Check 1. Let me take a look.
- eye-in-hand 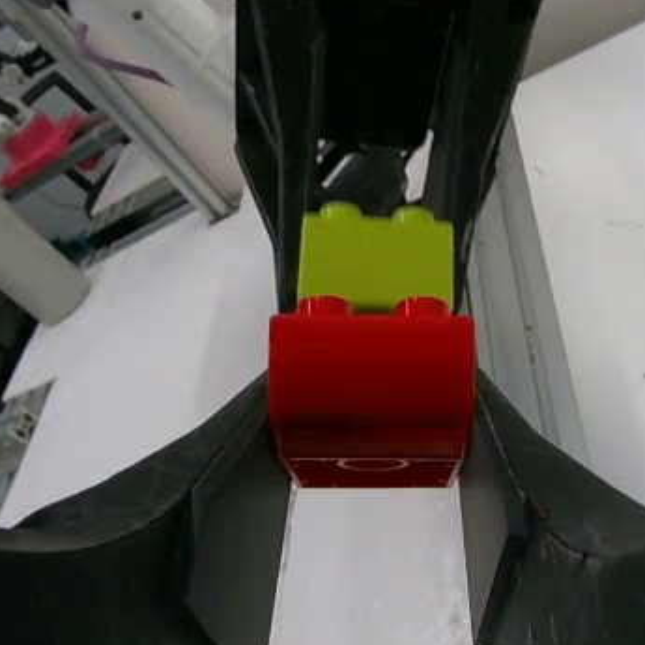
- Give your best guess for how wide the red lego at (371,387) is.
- 1.3 inches
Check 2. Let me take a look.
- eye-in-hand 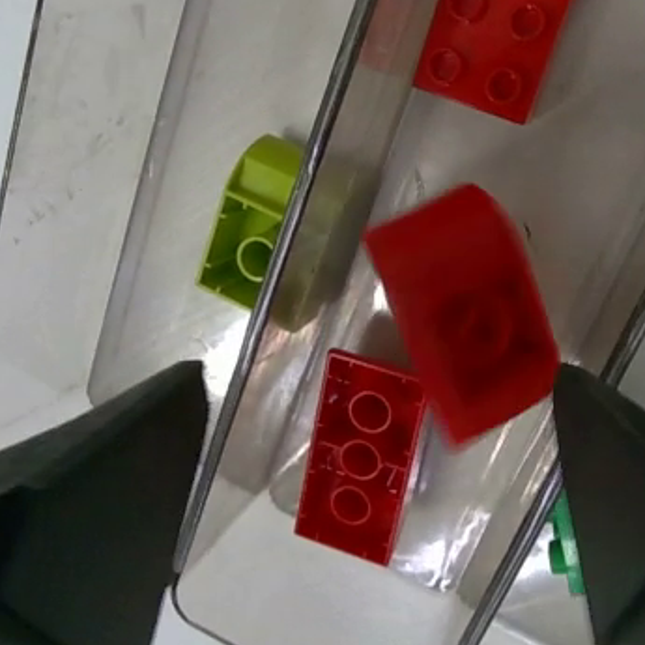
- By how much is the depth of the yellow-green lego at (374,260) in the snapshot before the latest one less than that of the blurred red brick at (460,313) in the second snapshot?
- 0.9 inches
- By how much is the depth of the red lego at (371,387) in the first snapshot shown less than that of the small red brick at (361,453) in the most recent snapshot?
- 4.0 inches
